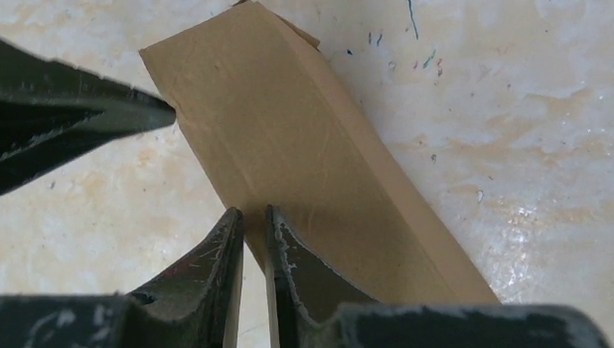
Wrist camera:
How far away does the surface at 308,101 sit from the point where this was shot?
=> Around 0.155 m
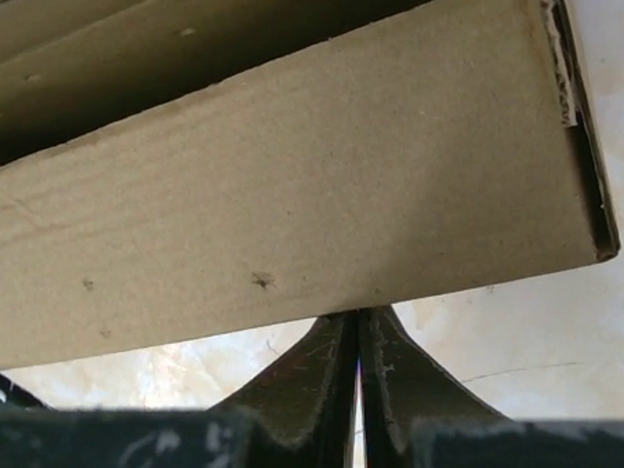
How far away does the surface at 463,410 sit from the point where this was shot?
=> Around 0.074 m
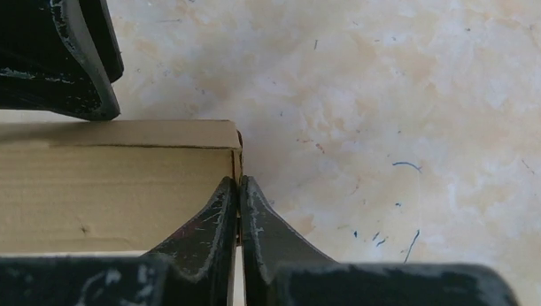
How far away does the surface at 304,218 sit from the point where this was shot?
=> Around 0.261 m
